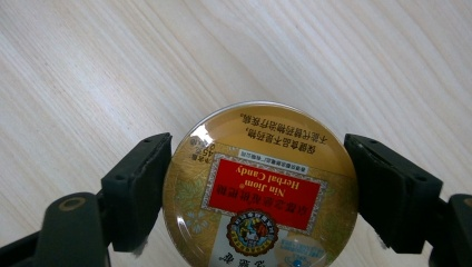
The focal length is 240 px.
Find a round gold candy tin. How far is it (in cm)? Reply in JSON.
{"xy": [261, 183], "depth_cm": 7.4}
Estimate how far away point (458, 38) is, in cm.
17.4
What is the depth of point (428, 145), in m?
0.174
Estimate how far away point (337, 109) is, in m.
0.168
